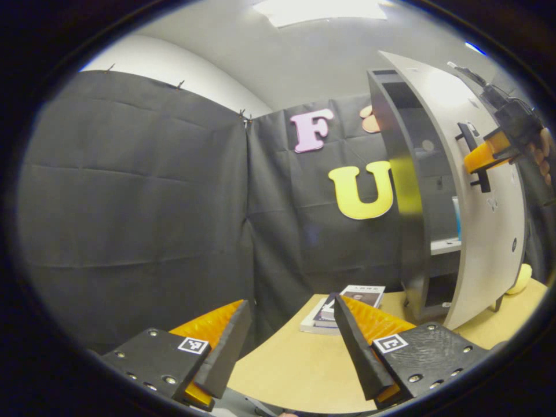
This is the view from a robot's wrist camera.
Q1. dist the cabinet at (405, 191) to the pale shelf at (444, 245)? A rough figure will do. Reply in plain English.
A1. ~232 millimetres

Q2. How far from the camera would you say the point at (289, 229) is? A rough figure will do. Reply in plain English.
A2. Maybe 1012 millimetres.

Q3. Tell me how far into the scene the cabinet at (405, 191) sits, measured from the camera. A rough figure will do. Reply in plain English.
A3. Close to 470 millimetres.

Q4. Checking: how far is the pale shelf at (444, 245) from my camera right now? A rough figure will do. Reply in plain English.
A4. Looks like 312 millimetres.

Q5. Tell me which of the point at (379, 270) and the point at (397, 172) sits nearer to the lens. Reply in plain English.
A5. It looks like the point at (397, 172) is nearer.

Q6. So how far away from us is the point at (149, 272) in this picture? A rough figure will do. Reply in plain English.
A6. That's 532 millimetres.

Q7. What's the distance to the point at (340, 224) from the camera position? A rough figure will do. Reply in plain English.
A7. Roughly 902 millimetres from the viewpoint.

